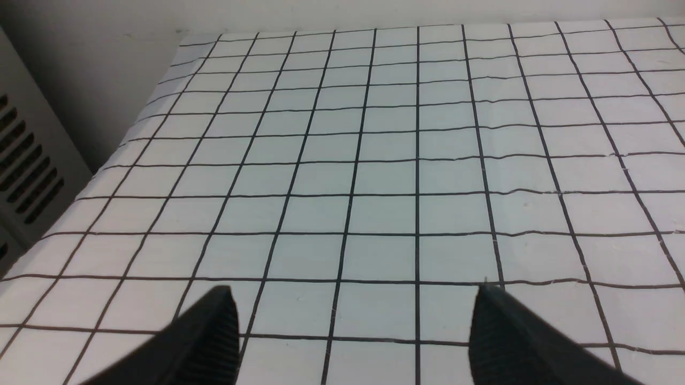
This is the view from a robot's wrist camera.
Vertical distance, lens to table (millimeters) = 237
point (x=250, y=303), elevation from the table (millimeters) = 0
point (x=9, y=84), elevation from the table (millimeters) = 29
